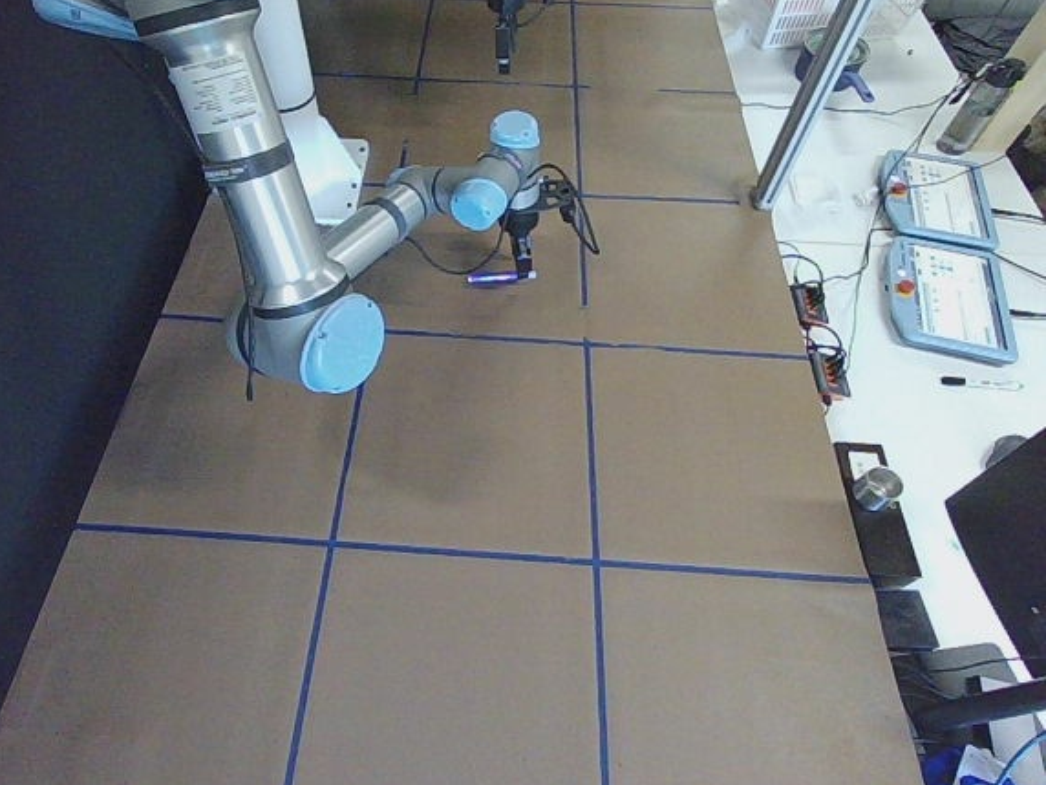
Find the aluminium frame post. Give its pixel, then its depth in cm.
(812, 108), 123.4 cm
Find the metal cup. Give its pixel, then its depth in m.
(878, 487), 1.091 m
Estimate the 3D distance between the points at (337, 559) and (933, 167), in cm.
167.9
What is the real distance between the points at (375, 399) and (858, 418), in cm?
90.0
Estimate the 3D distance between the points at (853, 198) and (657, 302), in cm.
69.5
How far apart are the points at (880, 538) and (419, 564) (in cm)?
72.7
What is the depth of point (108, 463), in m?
1.099
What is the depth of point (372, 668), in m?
0.924
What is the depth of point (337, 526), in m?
1.038
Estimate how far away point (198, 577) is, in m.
0.994
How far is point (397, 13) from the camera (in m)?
1.892
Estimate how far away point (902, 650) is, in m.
1.026
